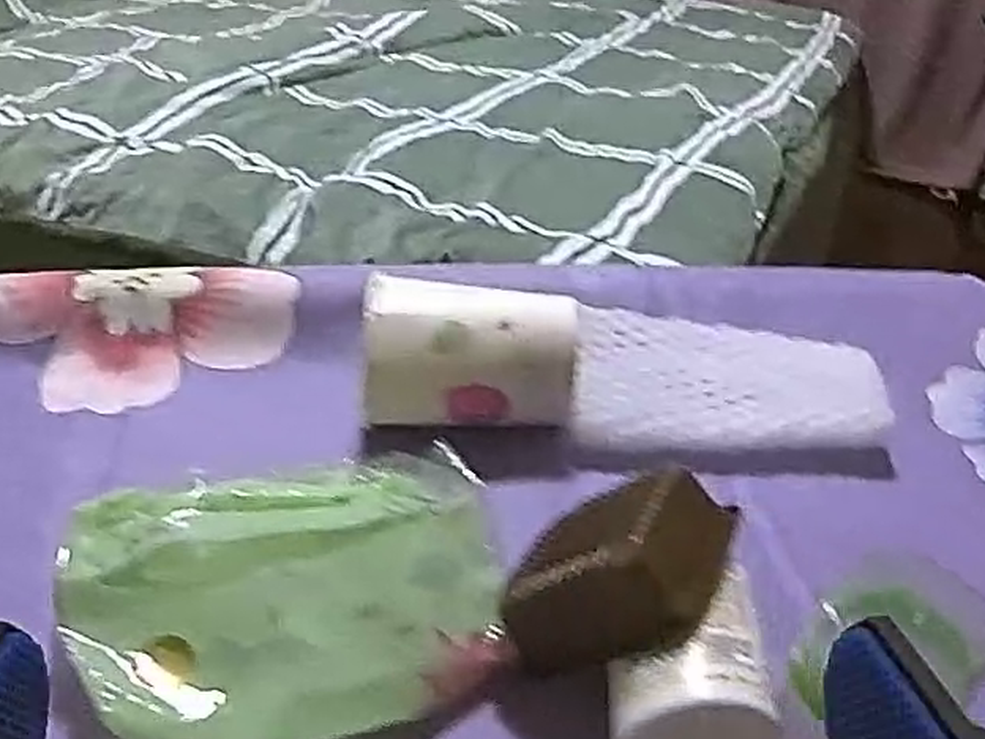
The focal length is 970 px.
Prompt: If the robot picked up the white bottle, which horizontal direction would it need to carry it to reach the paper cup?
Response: left

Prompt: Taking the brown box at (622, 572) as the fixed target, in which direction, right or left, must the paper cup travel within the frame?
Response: right

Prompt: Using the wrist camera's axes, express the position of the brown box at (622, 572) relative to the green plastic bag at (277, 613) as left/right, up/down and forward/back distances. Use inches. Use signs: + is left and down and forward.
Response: -3.9, -0.7, -1.0

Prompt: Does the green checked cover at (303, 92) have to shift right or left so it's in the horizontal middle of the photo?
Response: right

